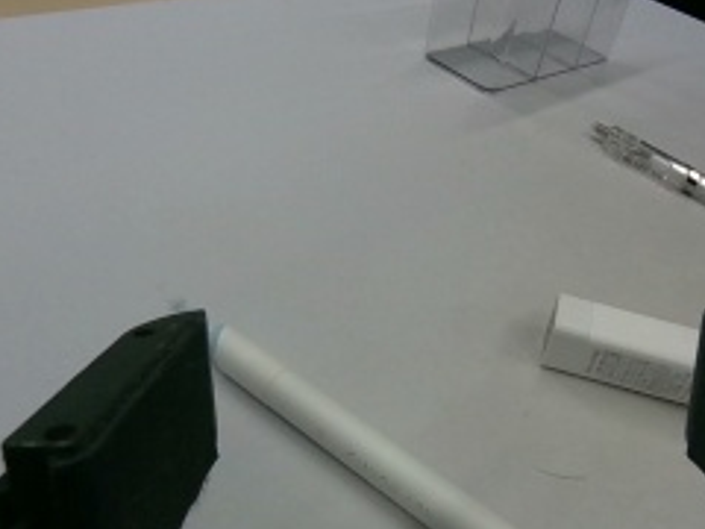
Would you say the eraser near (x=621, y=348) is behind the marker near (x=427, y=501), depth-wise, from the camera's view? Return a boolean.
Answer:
True
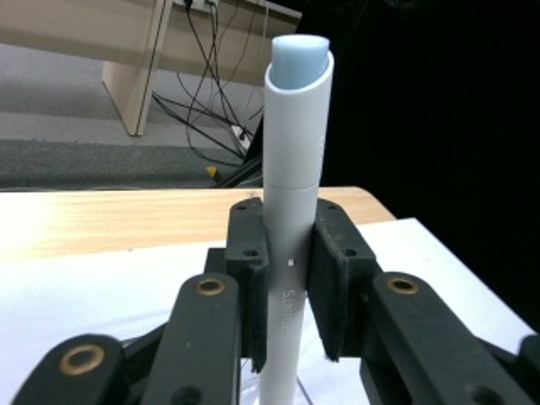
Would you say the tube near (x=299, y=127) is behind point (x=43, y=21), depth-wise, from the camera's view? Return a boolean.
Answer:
False
